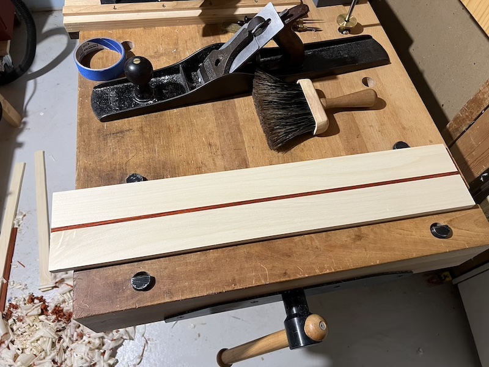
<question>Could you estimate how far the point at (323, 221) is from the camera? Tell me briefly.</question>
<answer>The z-distance from the camera to the point at (323, 221) is 91.9 centimetres.</answer>
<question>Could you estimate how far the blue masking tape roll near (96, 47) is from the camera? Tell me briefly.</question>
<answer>The z-distance from the camera to the blue masking tape roll near (96, 47) is 109.4 centimetres.</answer>
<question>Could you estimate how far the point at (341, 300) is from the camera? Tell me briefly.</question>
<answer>The z-distance from the camera to the point at (341, 300) is 143.1 centimetres.</answer>
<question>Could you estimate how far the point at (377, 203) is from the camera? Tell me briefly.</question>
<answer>The z-distance from the camera to the point at (377, 203) is 94.1 centimetres.</answer>
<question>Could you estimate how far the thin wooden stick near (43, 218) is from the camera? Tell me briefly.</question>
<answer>The z-distance from the camera to the thin wooden stick near (43, 218) is 149.0 centimetres.</answer>
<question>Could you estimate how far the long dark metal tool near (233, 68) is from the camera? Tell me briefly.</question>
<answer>The z-distance from the camera to the long dark metal tool near (233, 68) is 101.2 centimetres.</answer>
